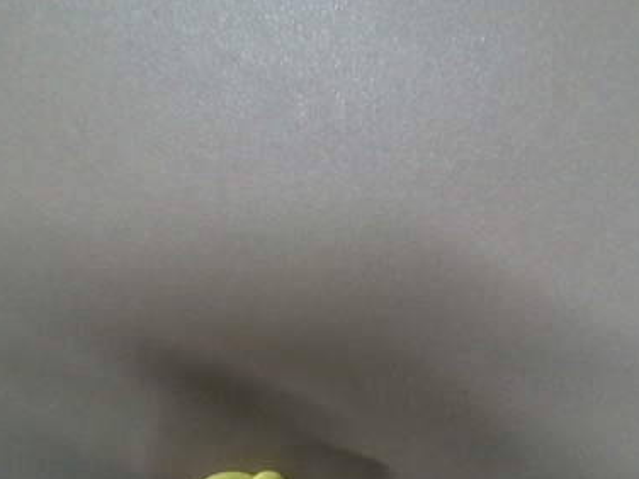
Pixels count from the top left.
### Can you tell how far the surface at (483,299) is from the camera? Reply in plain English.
The surface at (483,299) appears at a camera distance of 15.4 centimetres.

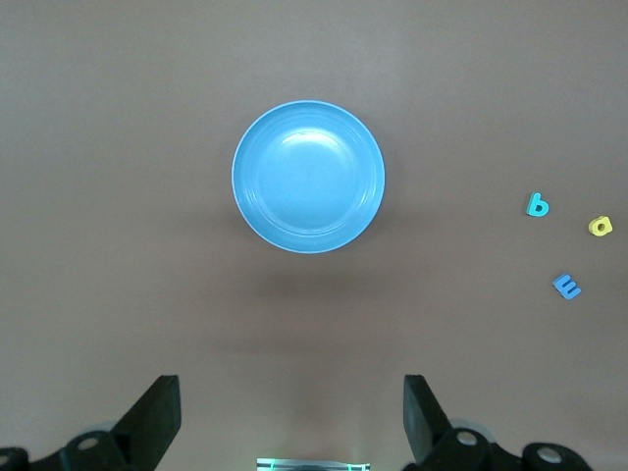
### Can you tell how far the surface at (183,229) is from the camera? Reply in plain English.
The surface at (183,229) appears at a camera distance of 53.6 centimetres.

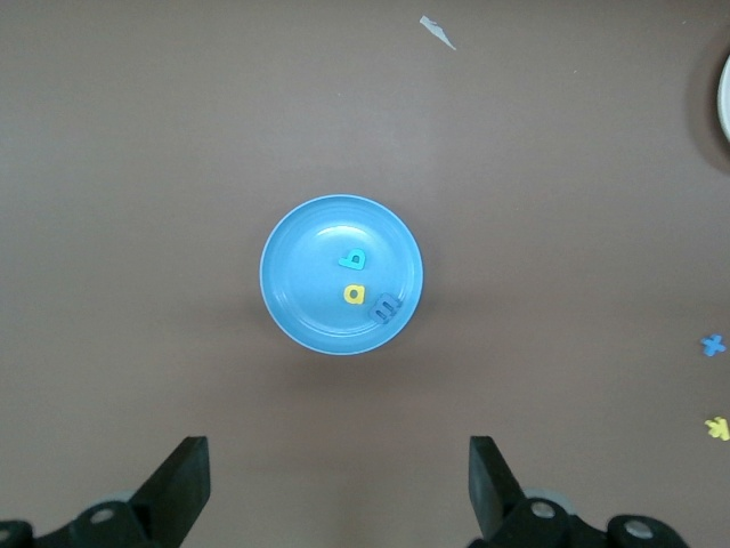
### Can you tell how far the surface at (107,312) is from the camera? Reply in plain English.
The surface at (107,312) appears at a camera distance of 56.2 centimetres.

